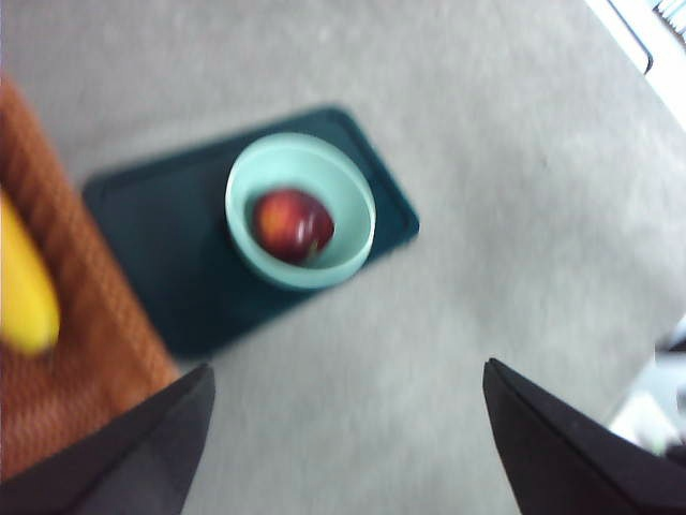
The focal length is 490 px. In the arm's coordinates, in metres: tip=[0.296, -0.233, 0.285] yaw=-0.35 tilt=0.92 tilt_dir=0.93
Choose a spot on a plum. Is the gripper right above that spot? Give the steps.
Plum: pixel (292, 225)
Going straight down, the gripper lands at: (217, 476)
Gap right in the image: about 0.025 m
Gap up in the image: about 0.173 m
Image right, in the arm's axes = (cos(yaw), sin(yaw)) = (cos(-0.35), sin(-0.35)) = (0.939, -0.343)
Image up, in the arm's axes = (-sin(yaw), cos(yaw)) = (0.343, 0.939)
Move = gap right * image right + gap up * image up = 0.025 * (0.939, -0.343) + 0.173 * (0.343, 0.939) = (0.083, 0.154) m
Target = tip + move = (0.296, -0.233) + (0.083, 0.154) = (0.379, -0.079) m
Distance to move = sqrt(0.083^2 + 0.154^2) = 0.175 m
Lined up (within 0.02 m)? 0.175 >= 0.02, so no
